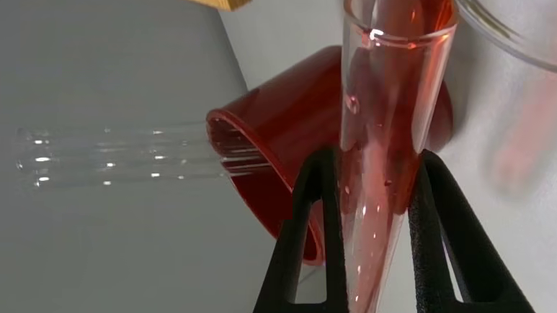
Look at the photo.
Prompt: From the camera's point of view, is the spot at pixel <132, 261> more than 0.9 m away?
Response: No.

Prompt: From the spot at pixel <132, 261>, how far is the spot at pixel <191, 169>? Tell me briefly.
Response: Somewhere around 0.099 m.

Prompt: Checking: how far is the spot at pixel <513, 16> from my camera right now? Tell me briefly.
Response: Depth: 0.120 m.

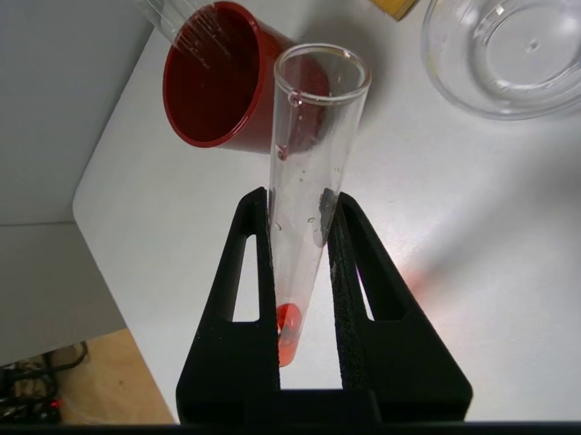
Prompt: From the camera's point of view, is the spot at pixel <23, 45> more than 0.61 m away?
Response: No.

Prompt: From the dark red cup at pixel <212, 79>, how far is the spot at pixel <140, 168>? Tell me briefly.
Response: Somewhere around 0.194 m.

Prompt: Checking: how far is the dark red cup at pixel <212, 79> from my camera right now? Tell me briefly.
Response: Depth: 0.259 m.

